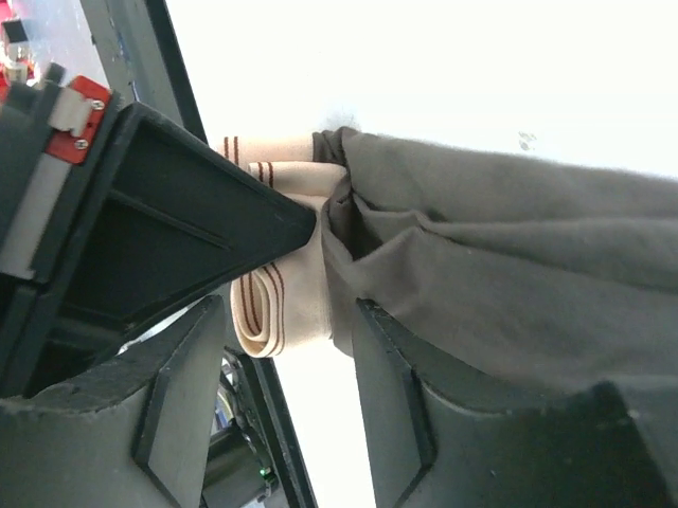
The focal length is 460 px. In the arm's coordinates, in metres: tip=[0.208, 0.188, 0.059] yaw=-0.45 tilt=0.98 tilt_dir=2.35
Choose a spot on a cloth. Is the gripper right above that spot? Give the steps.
Cloth: pixel (561, 270)
Where the gripper would land: (343, 282)
Gap right in the image ≈ 0.060 m
Gap up in the image ≈ 0.035 m
Image right, in the arm's axes = (cos(yaw), sin(yaw)) = (cos(-0.45), sin(-0.45)) = (0.900, -0.435)
Image up, in the arm's axes = (-sin(yaw), cos(yaw)) = (0.435, 0.900)
Move = gap right × image right + gap up × image up = 0.060 × (0.900, -0.435) + 0.035 × (0.435, 0.900) = (0.069, 0.005) m
Target = tip + move = (0.208, 0.188) + (0.069, 0.005) = (0.277, 0.193) m
Distance to move = √(0.069² + 0.005²) = 0.069 m
Lined up (within 0.02 m)? 0.069 ≥ 0.02, so no
